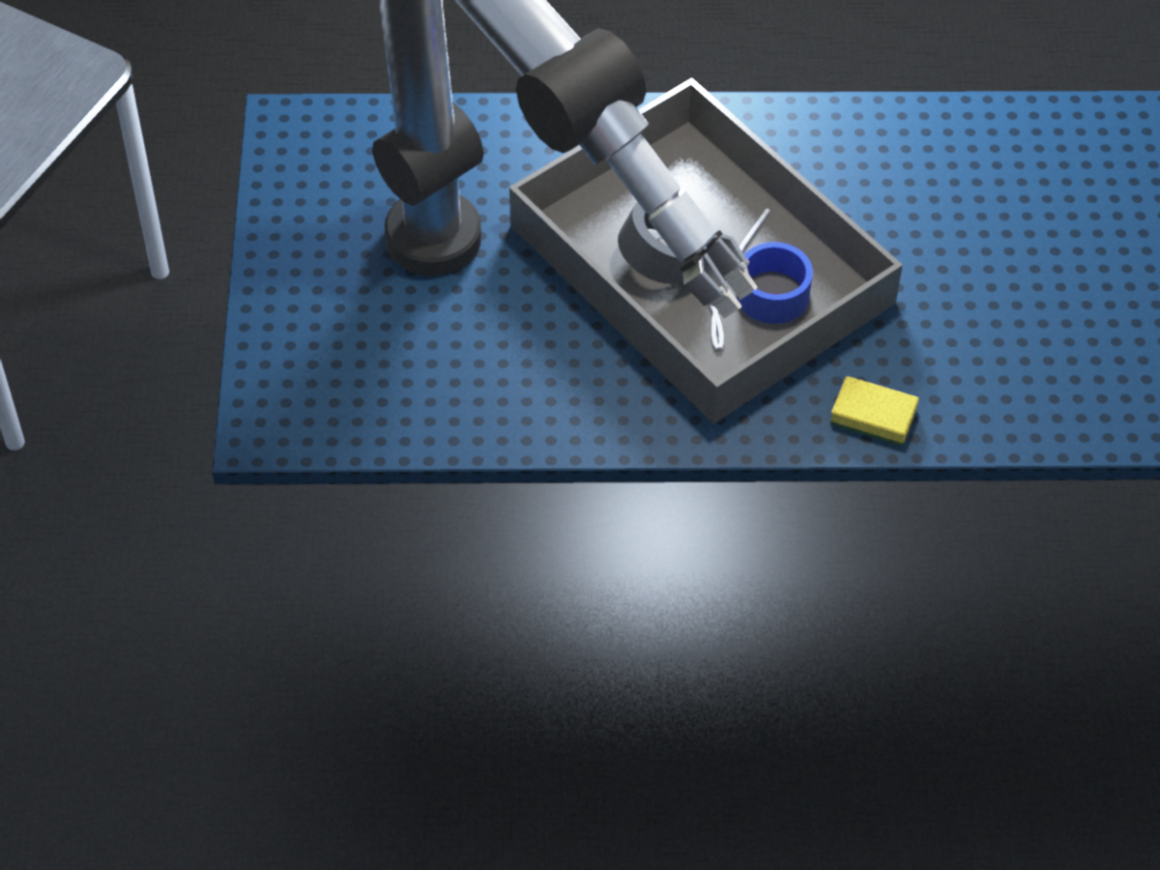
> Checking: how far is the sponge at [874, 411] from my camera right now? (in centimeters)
303 centimeters
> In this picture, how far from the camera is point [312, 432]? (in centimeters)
304 centimeters
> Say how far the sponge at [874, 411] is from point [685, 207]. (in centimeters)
50 centimeters
